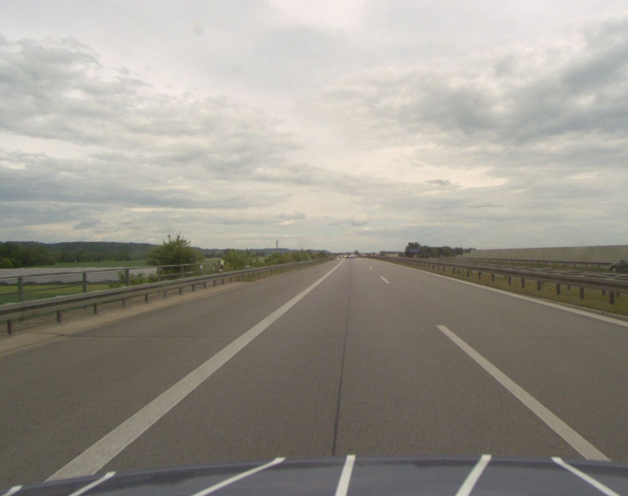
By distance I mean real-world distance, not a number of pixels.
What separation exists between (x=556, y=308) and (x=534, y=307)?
1.87ft

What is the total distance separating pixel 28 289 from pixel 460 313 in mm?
10539

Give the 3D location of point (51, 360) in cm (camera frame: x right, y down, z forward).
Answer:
(-442, 192, 726)

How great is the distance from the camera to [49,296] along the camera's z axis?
35.5ft

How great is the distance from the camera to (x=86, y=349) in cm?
789

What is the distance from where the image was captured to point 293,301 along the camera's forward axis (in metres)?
13.9

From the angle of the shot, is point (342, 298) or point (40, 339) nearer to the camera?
point (40, 339)

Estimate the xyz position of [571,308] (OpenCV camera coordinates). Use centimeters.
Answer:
(669, 155, 972)

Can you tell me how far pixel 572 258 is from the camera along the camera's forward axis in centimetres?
4023

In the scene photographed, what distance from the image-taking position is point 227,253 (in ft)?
155

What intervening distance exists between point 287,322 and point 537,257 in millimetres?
48490

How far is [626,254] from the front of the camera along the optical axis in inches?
1257

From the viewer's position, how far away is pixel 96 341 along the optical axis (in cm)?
871

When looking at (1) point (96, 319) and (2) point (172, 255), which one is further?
(2) point (172, 255)

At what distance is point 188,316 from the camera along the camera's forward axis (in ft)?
38.6

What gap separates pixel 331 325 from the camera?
9.19 meters

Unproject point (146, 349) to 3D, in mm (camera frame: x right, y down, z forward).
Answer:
(-3015, 1870, 7640)

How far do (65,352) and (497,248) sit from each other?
213 ft

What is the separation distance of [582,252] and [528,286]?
2954 centimetres

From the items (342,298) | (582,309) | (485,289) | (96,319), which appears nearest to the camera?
(582,309)

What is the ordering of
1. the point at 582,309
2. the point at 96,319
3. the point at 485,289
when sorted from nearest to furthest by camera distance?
1. the point at 582,309
2. the point at 96,319
3. the point at 485,289

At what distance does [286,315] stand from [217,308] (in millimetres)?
3213
